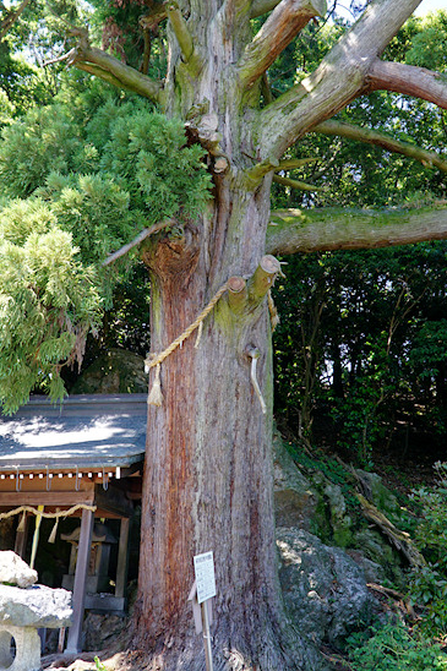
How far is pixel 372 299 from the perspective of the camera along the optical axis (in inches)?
452

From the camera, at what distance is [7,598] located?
11.8 feet

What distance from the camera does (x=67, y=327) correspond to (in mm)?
4297

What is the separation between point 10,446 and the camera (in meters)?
6.96

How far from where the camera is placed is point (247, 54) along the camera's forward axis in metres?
5.76

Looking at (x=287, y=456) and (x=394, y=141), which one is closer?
(x=394, y=141)

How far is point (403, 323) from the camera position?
456 inches

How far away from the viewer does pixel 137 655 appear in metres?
5.02

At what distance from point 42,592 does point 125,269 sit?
7.64 ft

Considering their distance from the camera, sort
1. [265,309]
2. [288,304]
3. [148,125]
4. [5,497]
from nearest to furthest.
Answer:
[148,125]
[265,309]
[5,497]
[288,304]

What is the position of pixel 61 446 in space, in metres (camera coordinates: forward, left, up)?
(6.80, 1.71, -1.17)

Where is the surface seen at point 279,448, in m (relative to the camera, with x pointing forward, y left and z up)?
(8.50, -0.75, -1.49)

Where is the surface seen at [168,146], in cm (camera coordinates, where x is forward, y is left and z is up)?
(489, 43, 147)

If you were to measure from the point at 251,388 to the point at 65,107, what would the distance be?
3682mm

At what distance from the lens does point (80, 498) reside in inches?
261

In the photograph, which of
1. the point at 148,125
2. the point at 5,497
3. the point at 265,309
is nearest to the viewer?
the point at 148,125

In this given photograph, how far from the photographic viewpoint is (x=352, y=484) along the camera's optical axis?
9442 mm

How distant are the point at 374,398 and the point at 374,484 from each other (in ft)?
6.28

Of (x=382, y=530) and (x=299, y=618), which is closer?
(x=299, y=618)

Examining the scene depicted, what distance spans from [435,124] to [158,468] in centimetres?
898

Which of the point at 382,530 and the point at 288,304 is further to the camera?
the point at 288,304

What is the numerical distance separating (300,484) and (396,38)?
26.7 ft

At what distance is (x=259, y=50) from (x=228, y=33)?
1.48 feet
